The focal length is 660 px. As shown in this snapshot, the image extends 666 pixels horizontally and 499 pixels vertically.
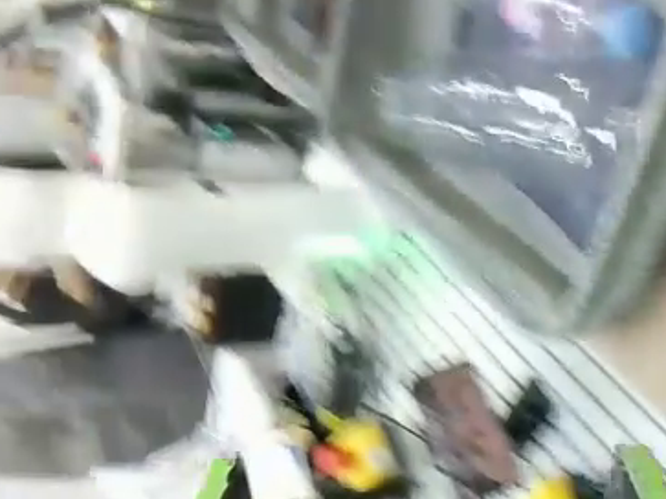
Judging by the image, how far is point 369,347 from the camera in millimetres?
914

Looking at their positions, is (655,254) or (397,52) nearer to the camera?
(655,254)

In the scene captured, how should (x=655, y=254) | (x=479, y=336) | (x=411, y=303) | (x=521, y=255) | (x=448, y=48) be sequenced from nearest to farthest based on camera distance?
(x=655, y=254) < (x=521, y=255) < (x=448, y=48) < (x=479, y=336) < (x=411, y=303)

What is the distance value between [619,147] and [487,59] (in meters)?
0.15

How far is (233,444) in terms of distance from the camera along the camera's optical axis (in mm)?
1168

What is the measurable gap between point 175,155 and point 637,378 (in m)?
2.64

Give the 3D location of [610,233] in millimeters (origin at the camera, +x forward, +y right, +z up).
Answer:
(309, 136, 9)

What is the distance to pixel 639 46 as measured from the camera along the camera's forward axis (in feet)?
1.18

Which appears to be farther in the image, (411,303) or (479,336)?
(411,303)

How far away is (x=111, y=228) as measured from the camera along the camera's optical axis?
78.7 cm

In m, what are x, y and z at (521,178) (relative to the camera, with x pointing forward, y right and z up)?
(0.470, 0.137, 0.053)

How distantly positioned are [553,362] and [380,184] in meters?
0.28

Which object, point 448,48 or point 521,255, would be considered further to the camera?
point 448,48

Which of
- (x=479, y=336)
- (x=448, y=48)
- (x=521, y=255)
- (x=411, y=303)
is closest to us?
(x=521, y=255)

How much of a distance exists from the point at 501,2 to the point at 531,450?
0.45m

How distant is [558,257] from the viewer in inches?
17.07

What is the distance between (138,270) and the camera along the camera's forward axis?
0.81m

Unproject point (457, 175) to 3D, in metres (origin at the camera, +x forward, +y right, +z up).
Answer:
(0.521, 0.098, 0.060)

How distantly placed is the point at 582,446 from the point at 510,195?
289 millimetres

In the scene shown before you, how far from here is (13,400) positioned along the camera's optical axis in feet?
10.85

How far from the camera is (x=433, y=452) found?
2.019ft

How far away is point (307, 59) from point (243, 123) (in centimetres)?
203.4

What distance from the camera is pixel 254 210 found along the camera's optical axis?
90.4 cm
